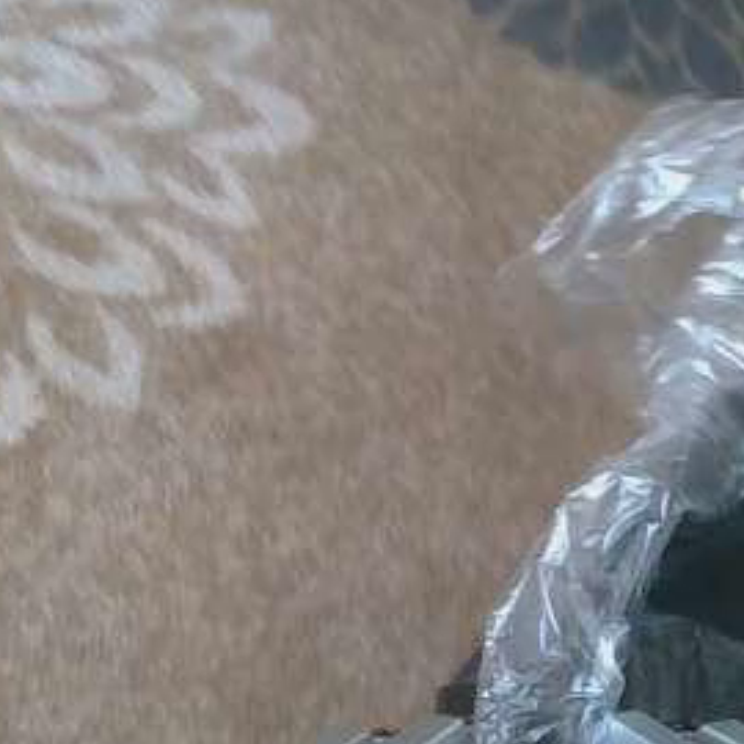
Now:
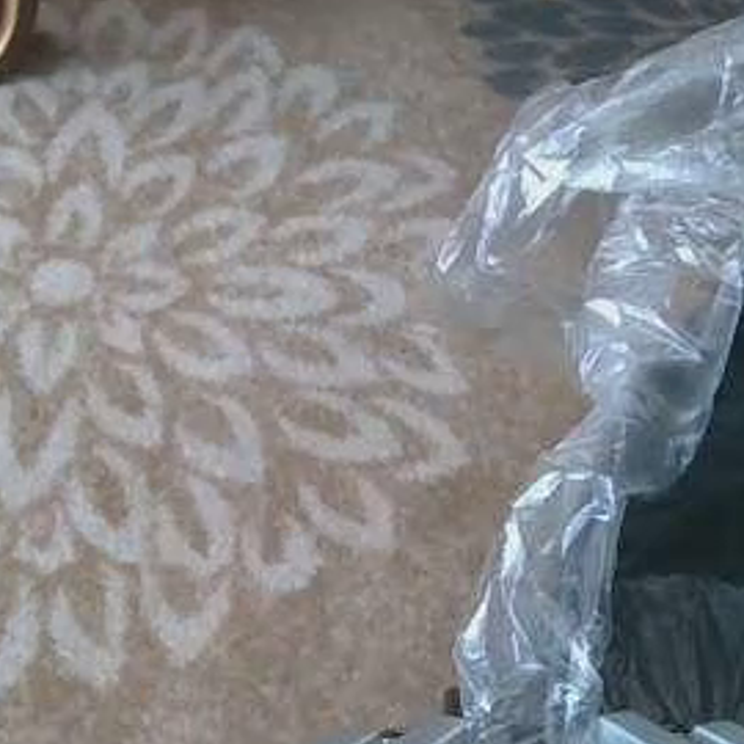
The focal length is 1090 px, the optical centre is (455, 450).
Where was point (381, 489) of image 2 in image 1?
[133, 332]
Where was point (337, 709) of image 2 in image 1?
[37, 595]
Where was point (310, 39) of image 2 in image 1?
out of view
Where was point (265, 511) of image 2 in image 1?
out of view
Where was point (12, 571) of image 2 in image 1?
out of view
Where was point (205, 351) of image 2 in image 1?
out of view
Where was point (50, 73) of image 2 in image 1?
out of view
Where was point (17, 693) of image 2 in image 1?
out of view
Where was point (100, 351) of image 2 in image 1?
out of view
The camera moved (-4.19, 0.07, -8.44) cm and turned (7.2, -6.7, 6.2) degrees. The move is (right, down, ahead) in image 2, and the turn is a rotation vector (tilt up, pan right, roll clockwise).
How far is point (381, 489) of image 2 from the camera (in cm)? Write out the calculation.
Same point in image 1: (133, 332)
Lens distortion: small
With the camera's turn undone = (133, 332) rotated by (-7.2, 6.7, -6.2) degrees = (265, 498)
Shift in x = 265 − 381 = -116 px
Pixels from centre = 265 − 455 = -190 px
Depth = (focal length × move right − pixels from centre × move ahead) ÷ shift = (1090 × (-4.19) − (-190) × (-8.44)) ÷ (-116) = (-4567.1 − 1603.6) ÷ (-116) = -6170.7 ÷ (-116) = 53.2 cm
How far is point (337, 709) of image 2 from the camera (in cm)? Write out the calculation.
Same point in image 1: (37, 595)
Lens distortion: small
With the camera's turn undone = (37, 595) rotated by (-7.2, 6.7, -6.2) degrees = (193, 767)
Shift in x = 193 − 337 = -144 px
Pixels from centre = 193 − 455 = -262 px
Depth = (focal length × move right − pixels from centre × move ahead) ÷ shift = (1090 × (-4.19) − (-262) × (-8.44)) ÷ (-144) = (-4567.1 − 2211.28) ÷ (-144) = -6778.38 ÷ (-144) = 47.1 cm
